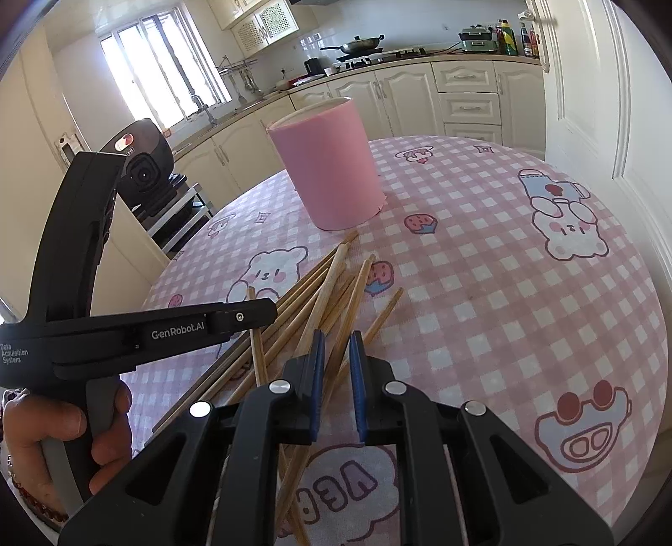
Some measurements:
Q: From this vantage point, how far off is the spot at pixel <330, 469>? Roughly is fine.
A: approximately 4 inches
Q: I'm trying to figure out if the spot at pixel <422, 359> or the spot at pixel <378, 326> is closer to the camera. Which?
A: the spot at pixel <422, 359>
Q: which is nearer, the spot at pixel <282, 151> or the spot at pixel <520, 264>
A: the spot at pixel <520, 264>
Q: how about the spot at pixel <226, 108>, is it farther than 200 inches from the camera
A: no
Q: Where along the depth axis is the spot at pixel <499, 312>, counting from the camera? Roughly is fine.
A: approximately 5 inches
Q: Please give distance of the spot at pixel <499, 312> from the spot at pixel <422, 359>. Roughly is fine.
A: approximately 2 inches
Q: How far from the spot at pixel <226, 108> is the spot at pixel <378, 326>? Roughly is fine.
A: approximately 101 inches
